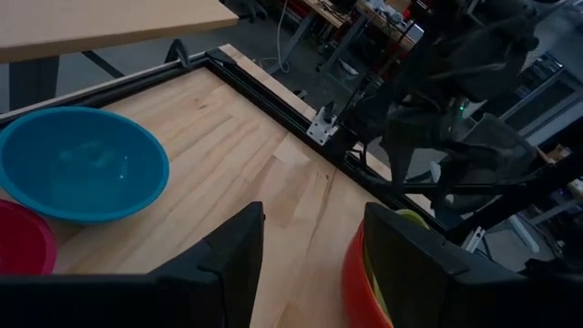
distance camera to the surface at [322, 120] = 785 millimeters
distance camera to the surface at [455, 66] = 296 millimeters
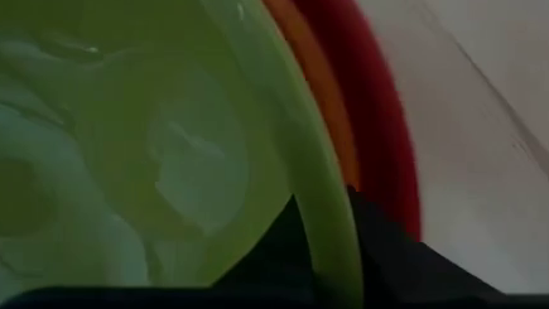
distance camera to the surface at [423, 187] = 220 millimeters
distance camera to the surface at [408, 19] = 210 millimeters
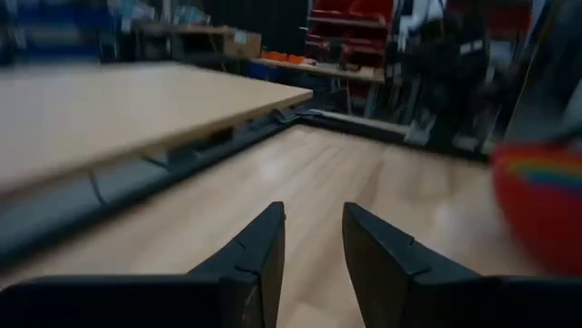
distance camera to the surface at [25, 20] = 2765 millimeters
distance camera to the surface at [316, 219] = 408 millimeters
